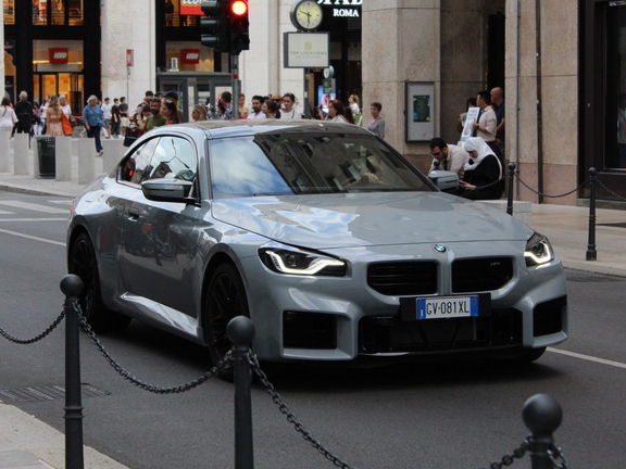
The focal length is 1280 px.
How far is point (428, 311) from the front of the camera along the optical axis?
715 cm

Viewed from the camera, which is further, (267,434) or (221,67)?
(221,67)

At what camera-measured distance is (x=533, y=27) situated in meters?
22.1

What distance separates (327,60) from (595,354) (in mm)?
13485

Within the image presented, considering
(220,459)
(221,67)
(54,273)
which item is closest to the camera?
(220,459)

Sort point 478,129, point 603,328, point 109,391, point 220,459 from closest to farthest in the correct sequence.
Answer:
point 220,459 → point 109,391 → point 603,328 → point 478,129

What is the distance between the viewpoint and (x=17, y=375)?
8289 millimetres

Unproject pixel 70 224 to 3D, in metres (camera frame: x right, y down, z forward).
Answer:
(-1.93, -0.08, 10.22)

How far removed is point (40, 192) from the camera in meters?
26.8

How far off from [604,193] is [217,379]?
14204mm

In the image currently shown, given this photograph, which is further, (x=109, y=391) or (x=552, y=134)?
(x=552, y=134)

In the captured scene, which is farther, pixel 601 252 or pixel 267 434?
pixel 601 252

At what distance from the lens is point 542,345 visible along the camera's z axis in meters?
7.62

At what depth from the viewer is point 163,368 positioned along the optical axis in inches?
326

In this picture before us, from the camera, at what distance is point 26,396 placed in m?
7.62

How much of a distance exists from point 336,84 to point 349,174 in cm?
5287

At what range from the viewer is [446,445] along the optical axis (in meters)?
6.22

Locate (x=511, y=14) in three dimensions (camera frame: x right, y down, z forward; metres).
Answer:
(3.49, -3.88, 22.58)

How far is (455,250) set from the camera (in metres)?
7.25

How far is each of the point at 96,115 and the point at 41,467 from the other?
36026mm

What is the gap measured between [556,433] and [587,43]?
15951 mm

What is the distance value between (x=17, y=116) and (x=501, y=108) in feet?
79.0

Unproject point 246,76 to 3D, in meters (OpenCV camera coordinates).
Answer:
(-2.90, -6.85, 55.61)
